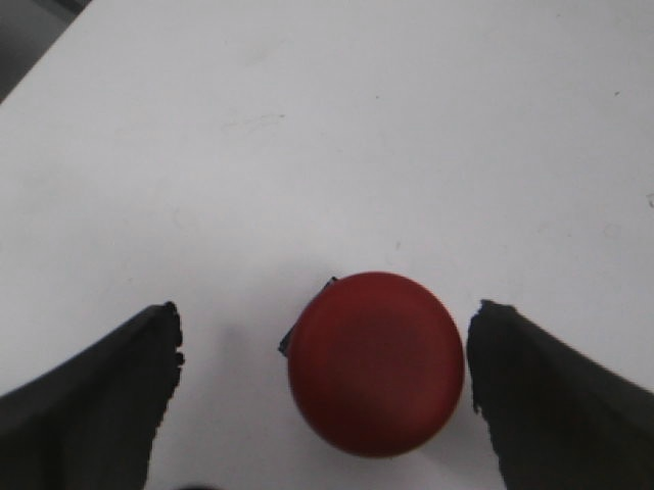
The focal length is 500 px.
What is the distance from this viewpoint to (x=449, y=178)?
19.7 centimetres

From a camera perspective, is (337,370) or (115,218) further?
(115,218)

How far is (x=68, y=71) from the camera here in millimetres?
197

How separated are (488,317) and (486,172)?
0.10 m

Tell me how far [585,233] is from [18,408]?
19.2 cm

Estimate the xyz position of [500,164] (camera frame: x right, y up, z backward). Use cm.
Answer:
(6.8, 2.3, -20.0)

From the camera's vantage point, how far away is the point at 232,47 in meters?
0.20

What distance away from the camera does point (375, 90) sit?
203mm

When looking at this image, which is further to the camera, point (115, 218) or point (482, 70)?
point (482, 70)

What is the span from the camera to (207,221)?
0.19 metres

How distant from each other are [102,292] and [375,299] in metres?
0.12

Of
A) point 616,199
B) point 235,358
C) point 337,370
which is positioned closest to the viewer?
point 337,370

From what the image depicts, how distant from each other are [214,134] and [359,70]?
0.06 m

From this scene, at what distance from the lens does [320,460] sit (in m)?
0.17

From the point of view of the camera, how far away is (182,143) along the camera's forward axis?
0.636ft

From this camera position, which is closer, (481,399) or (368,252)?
(481,399)

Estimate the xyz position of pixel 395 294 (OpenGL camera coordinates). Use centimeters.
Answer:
(1.5, -1.6, -11.2)

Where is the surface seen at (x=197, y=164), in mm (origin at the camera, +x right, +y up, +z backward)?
(-50, 22, -193)

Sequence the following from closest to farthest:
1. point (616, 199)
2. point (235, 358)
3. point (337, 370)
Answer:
point (337, 370)
point (235, 358)
point (616, 199)

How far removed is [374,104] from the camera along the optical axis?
7.96 inches

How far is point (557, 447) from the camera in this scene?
8.2 centimetres

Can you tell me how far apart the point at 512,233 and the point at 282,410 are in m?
0.11

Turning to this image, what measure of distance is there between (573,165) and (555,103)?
2.7cm
